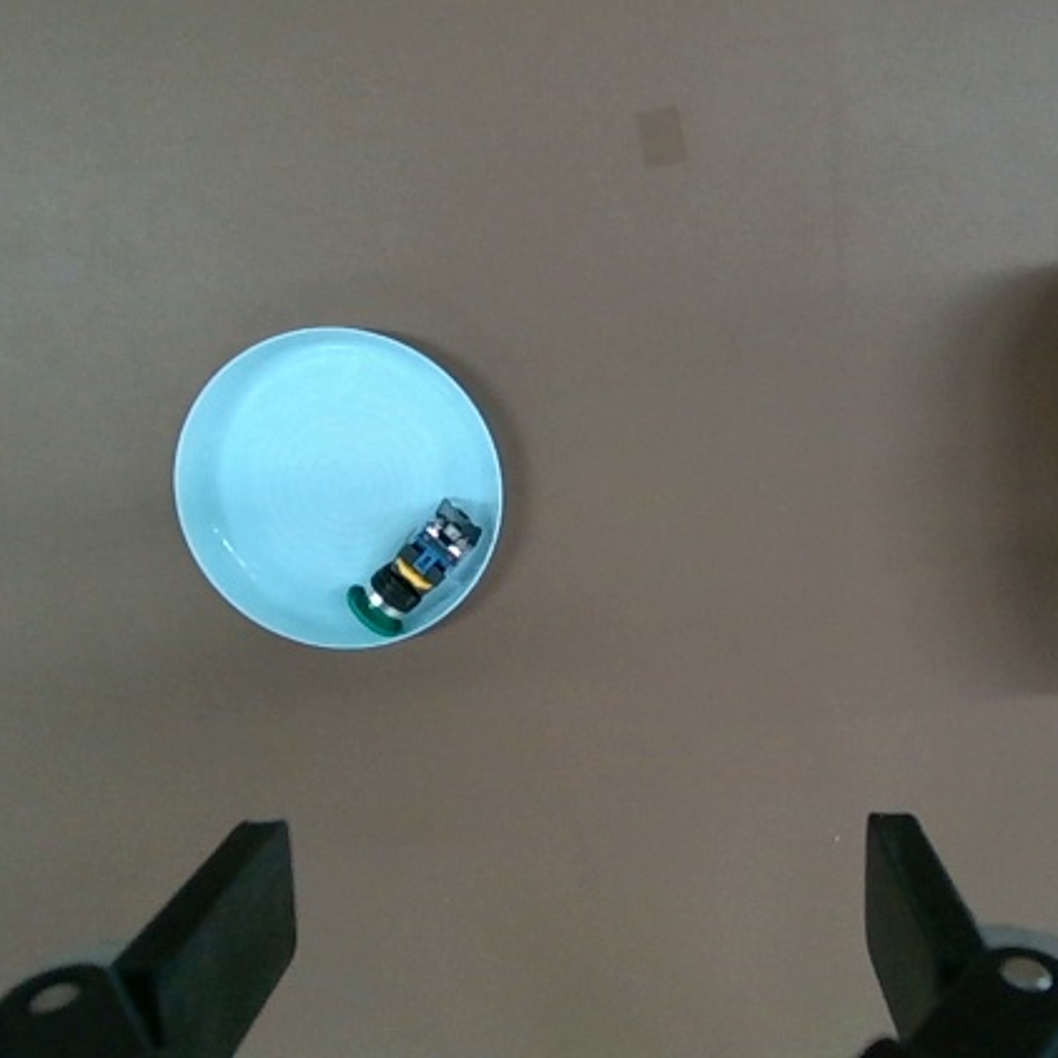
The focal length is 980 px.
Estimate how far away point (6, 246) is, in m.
0.542
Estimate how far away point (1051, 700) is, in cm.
58.8
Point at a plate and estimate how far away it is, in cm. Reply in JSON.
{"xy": [324, 445], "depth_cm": 55.9}
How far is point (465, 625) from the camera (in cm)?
58.0
